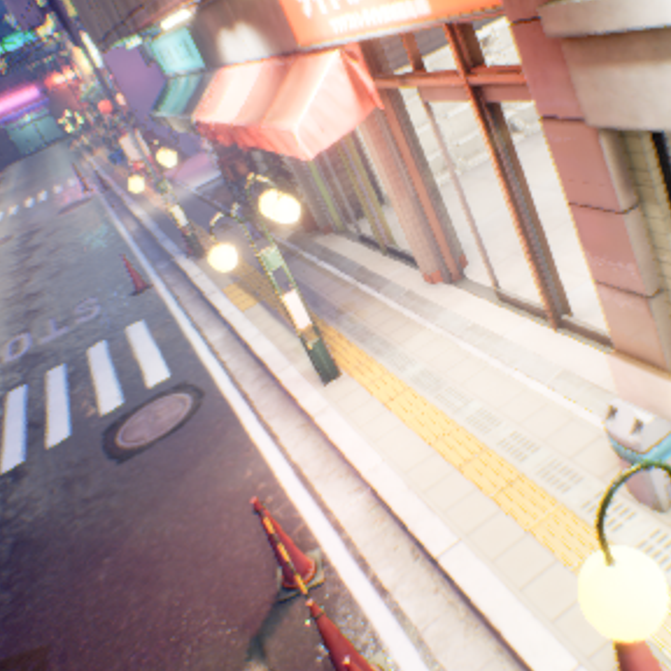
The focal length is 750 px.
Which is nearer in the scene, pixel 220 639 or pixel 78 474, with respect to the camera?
pixel 220 639

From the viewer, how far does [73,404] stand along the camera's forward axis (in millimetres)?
11810

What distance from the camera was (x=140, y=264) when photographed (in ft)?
57.8

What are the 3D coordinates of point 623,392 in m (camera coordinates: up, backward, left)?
(-0.39, -5.23, -2.08)

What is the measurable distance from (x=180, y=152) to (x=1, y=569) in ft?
68.6

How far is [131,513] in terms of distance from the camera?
8.34 meters

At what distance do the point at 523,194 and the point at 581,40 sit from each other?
314cm

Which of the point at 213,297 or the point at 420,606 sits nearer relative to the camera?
the point at 420,606

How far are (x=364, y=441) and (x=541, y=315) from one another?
2.22 metres

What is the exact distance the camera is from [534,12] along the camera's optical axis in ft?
12.6

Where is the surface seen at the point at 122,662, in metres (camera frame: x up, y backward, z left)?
(-2.59, -6.43, 1.67)

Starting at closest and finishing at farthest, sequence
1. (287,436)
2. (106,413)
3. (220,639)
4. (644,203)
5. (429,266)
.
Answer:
(644,203), (220,639), (287,436), (429,266), (106,413)

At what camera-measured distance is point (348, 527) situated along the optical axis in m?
6.54

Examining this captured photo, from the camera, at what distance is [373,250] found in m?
11.4

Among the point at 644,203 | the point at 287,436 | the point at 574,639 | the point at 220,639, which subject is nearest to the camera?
the point at 644,203

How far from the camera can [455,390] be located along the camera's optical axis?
7.20 m

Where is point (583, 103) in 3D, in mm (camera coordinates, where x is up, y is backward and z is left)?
(1267, -3851, -1356)

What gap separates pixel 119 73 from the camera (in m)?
26.2

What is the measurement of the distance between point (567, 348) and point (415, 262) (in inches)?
139

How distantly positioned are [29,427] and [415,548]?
25.5 ft

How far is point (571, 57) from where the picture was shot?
3.73m

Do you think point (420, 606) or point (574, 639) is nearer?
point (574, 639)

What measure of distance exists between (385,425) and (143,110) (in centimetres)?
2277
